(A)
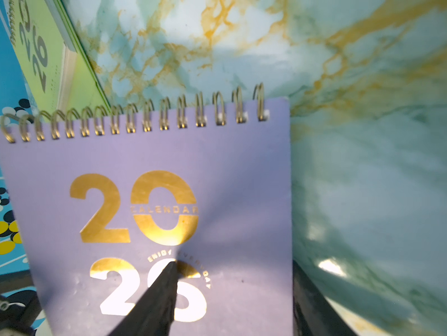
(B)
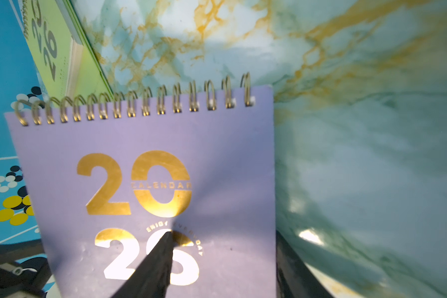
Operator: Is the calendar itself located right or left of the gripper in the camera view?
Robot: left
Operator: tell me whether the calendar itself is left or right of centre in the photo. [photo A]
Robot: left
